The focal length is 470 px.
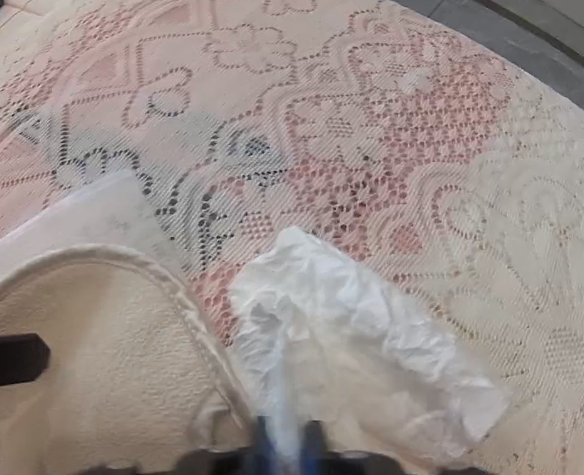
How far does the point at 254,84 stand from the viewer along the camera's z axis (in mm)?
270

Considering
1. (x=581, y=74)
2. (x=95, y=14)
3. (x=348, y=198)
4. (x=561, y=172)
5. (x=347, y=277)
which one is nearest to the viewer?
(x=347, y=277)

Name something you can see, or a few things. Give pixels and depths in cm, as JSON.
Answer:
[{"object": "crumpled white plastic bag", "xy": [360, 329], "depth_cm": 14.4}]

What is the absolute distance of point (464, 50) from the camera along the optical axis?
0.31 meters

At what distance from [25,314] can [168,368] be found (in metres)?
0.06

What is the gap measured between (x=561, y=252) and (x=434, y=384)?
155mm

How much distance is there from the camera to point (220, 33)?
11.55 inches

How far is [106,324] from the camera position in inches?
6.10

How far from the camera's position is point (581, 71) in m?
1.01

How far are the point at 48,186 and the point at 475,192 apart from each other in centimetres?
23.2

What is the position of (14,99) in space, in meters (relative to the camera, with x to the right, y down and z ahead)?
(-0.177, -0.097, 0.260)

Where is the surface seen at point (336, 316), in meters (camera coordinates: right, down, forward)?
(0.014, 0.025, 0.148)

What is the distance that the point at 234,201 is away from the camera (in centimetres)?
23.2

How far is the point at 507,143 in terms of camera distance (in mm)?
271

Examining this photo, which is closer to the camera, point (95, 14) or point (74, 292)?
point (74, 292)

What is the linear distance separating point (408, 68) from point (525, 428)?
0.743 ft

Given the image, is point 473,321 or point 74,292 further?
point 473,321

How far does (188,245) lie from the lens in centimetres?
22.0
